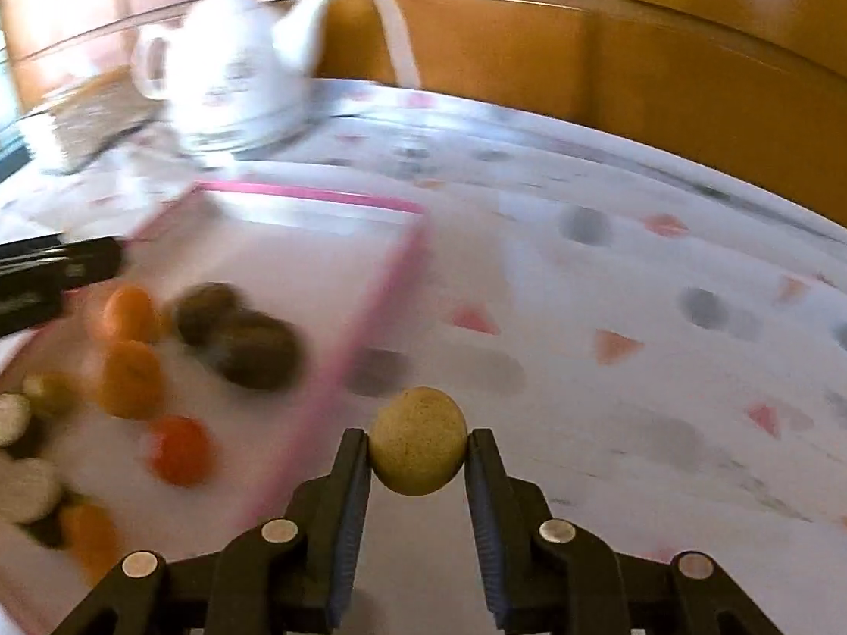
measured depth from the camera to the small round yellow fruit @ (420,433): 11 centimetres
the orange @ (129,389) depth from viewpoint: 18 centimetres
